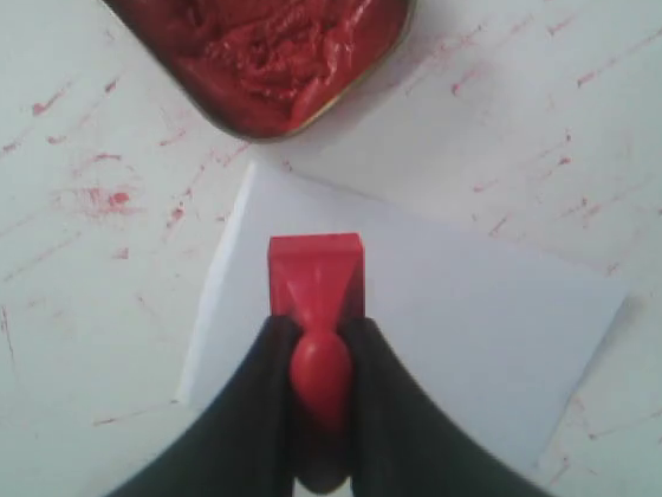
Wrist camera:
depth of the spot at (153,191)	213mm.
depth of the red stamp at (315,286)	111mm.
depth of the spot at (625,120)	210mm.
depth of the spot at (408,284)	223mm.
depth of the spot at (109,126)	207mm.
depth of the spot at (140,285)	222mm.
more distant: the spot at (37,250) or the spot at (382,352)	The spot at (37,250).
